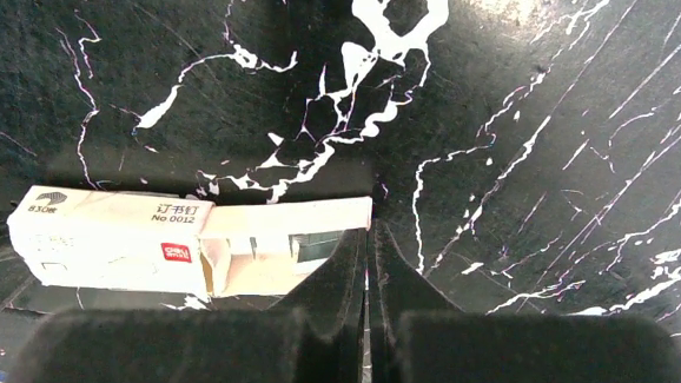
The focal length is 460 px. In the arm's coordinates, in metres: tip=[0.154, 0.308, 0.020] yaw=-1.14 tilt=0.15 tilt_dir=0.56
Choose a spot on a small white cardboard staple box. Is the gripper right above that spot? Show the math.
Small white cardboard staple box: pixel (80, 238)
Spot straight below the gripper: (368, 221)
Gap right in the image ≈ -0.083 m
Gap up in the image ≈ 0.011 m, after correcting for the viewing angle (in raw pixels, the point is below the landing spot)
Image right, in the arm's axes = (cos(yaw), sin(yaw)) = (cos(-1.14), sin(-1.14)) = (0.418, -0.909)
Image up, in the arm's axes = (-sin(yaw), cos(yaw)) = (0.909, 0.418)
Move = gap right × image right + gap up × image up = -0.083 × (0.418, -0.909) + 0.011 × (0.909, 0.418) = (-0.025, 0.080) m
Target = tip + move = (0.154, 0.308) + (-0.025, 0.080) = (0.129, 0.388) m
Distance to move = √((-0.025)² + 0.080²) = 0.084 m
Lined up (within 0.02 m)? 0.084 ≥ 0.02, so no
